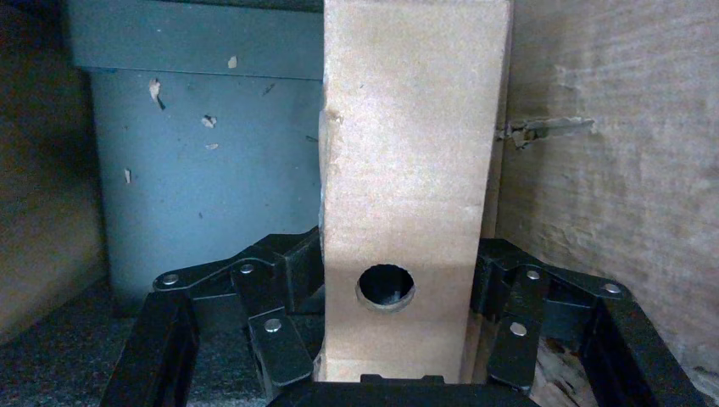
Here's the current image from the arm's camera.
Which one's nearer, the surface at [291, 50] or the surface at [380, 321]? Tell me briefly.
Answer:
The surface at [380, 321], by the look of it.
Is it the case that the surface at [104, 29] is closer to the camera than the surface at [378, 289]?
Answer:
no
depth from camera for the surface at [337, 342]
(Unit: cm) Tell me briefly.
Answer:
12.7 cm from the camera.
